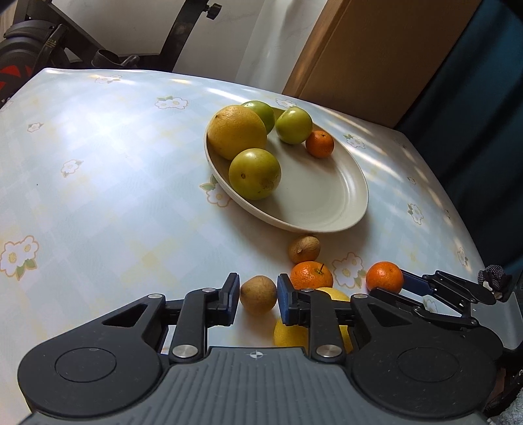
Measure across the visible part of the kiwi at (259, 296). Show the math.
Real span ≈ 2.5 cm
Edge pixels: (250, 278), (267, 312)
Span in the image = √((267 − 250)² + (312 − 278)²) = 38 px
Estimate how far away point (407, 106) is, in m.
0.501
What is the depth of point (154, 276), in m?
0.167
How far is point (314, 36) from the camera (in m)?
0.373
